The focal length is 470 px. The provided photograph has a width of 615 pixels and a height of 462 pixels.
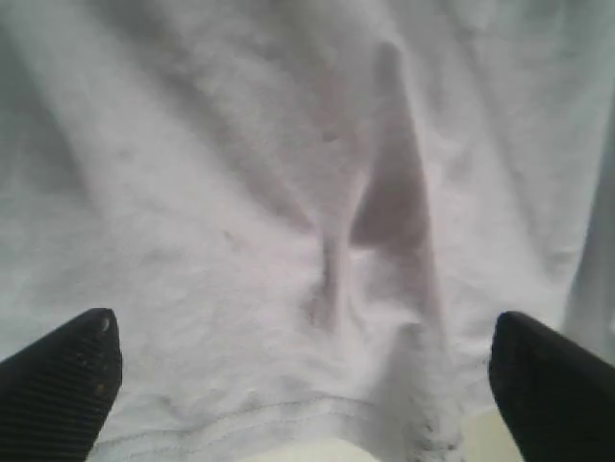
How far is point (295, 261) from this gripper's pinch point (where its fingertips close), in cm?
4.2

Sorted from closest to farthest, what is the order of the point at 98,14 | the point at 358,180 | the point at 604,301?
the point at 98,14 < the point at 358,180 < the point at 604,301

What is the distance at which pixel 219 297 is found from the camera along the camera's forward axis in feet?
0.506

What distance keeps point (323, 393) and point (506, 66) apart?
0.129 metres

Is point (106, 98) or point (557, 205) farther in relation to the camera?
point (557, 205)

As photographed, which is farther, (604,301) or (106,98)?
(604,301)

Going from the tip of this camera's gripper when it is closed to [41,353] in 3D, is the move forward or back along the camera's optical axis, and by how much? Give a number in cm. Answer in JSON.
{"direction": "back", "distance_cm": 2.9}

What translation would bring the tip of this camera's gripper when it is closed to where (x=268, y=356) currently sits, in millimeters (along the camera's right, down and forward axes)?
(-15, 16, 44)

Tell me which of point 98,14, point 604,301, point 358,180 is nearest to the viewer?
point 98,14

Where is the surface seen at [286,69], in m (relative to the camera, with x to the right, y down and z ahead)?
(-0.006, -0.042, 0.138)

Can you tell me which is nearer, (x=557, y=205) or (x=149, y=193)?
(x=149, y=193)

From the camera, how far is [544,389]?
0.099 m

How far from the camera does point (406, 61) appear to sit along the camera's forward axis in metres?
0.147

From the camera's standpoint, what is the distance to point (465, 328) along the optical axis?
7.16 inches

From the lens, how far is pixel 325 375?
0.566 feet

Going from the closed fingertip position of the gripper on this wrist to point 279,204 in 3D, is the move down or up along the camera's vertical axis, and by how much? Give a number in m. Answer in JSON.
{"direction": "up", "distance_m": 0.036}

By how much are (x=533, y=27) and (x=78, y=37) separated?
13.6 cm

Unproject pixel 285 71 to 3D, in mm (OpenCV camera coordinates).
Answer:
(-6, -41, 138)

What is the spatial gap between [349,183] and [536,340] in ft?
0.237

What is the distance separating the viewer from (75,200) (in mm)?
135

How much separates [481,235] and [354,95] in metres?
0.071

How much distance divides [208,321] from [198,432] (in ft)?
0.141

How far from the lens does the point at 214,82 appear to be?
134 mm

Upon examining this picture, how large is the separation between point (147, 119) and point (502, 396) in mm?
117

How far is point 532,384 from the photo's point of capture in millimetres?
104

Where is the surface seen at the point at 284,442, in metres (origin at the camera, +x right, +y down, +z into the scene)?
(-0.008, 0.085, 0.177)

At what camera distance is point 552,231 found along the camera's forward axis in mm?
179
